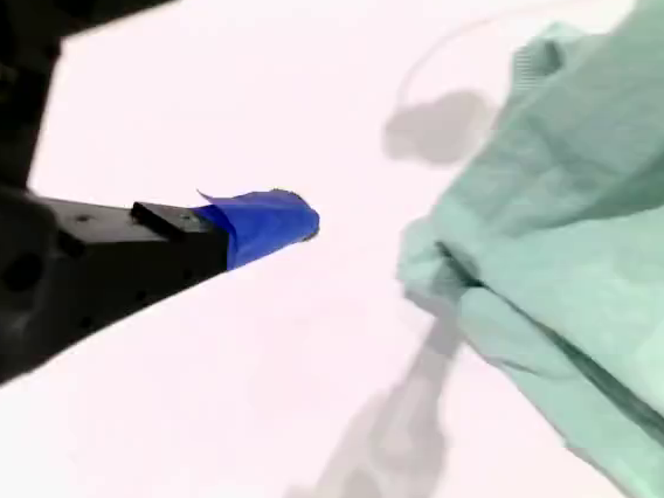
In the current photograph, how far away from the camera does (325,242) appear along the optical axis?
0.204m

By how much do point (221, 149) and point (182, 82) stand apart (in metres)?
0.069

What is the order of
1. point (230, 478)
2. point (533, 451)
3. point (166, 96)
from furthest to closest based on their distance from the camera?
point (166, 96) > point (230, 478) > point (533, 451)

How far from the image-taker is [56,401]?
278 millimetres

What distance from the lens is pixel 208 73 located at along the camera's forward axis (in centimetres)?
28.4

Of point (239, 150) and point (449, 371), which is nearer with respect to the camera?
point (449, 371)

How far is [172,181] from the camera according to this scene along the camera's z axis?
0.277m

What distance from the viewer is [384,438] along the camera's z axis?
175 mm

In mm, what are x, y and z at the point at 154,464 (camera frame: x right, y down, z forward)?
(-75, 102, 229)

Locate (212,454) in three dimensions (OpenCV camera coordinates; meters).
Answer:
(-0.048, 0.091, 0.213)

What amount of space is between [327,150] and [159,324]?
4.84 inches

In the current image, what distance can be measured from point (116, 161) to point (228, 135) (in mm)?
94

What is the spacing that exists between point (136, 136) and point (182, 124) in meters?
0.041

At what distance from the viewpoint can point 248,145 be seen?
249mm

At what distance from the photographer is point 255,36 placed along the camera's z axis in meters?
0.268

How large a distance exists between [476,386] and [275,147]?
5.76 inches

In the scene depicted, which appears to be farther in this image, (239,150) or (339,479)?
(239,150)

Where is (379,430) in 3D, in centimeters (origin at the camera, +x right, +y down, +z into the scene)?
(1.6, 6.9, 17.6)

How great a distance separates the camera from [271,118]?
24.5cm

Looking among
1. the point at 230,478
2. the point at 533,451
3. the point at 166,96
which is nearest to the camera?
the point at 533,451

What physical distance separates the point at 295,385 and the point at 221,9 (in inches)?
9.26

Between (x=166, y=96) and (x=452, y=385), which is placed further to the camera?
(x=166, y=96)

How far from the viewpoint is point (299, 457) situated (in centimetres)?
19.1
